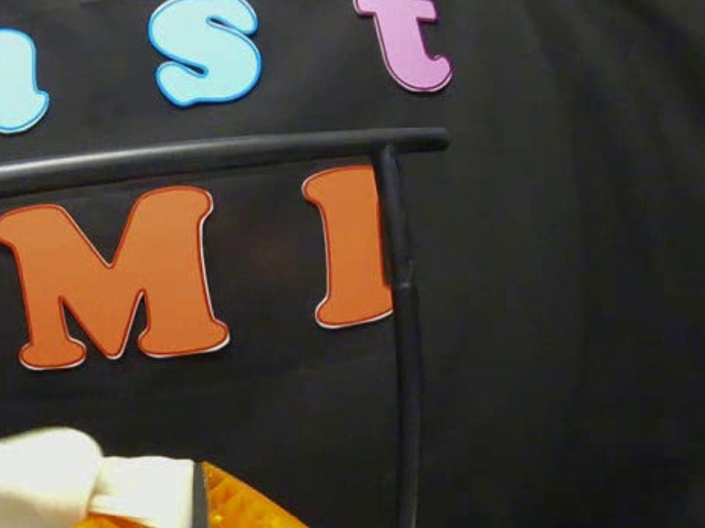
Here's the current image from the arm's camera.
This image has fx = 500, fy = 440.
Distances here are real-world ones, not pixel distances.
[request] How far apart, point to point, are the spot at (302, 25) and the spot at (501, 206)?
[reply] 57.4 centimeters
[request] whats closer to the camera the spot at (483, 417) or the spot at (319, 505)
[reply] the spot at (319, 505)
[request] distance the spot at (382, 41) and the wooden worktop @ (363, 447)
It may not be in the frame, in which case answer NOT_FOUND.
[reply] NOT_FOUND
